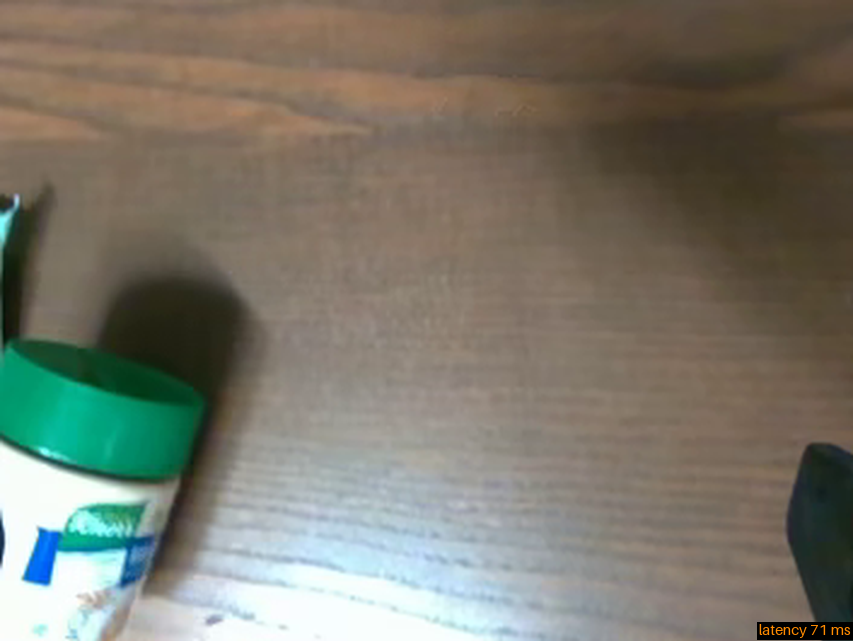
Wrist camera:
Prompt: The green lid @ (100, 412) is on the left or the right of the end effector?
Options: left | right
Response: left

